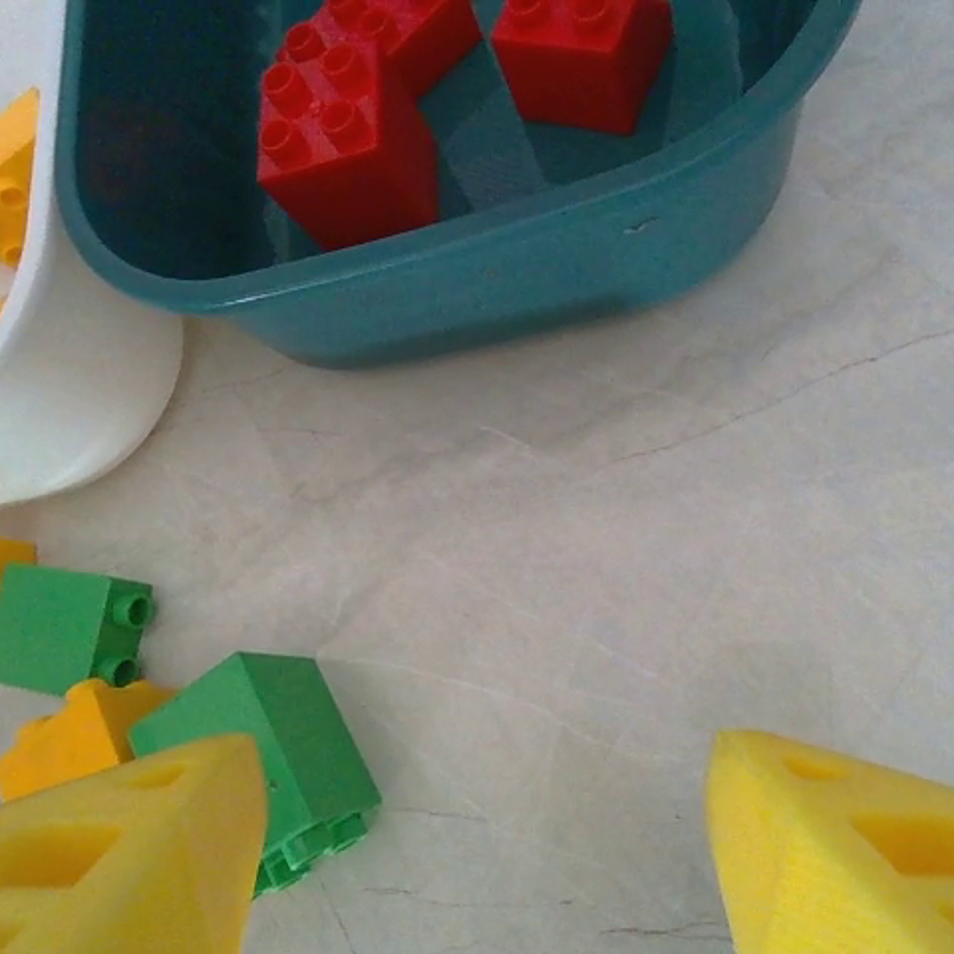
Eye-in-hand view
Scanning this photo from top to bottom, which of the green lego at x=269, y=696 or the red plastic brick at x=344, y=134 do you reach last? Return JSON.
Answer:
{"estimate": "the green lego"}
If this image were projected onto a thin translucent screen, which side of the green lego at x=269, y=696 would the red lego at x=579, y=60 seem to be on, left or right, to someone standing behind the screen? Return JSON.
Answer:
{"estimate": "left"}
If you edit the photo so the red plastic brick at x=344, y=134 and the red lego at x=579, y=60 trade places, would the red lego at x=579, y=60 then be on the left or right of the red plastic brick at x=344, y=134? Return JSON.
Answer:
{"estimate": "left"}
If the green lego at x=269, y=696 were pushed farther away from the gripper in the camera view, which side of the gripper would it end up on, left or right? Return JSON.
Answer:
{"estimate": "left"}
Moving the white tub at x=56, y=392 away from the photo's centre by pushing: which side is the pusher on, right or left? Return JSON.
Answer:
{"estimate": "right"}
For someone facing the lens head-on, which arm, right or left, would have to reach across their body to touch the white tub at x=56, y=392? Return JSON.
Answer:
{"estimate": "left"}
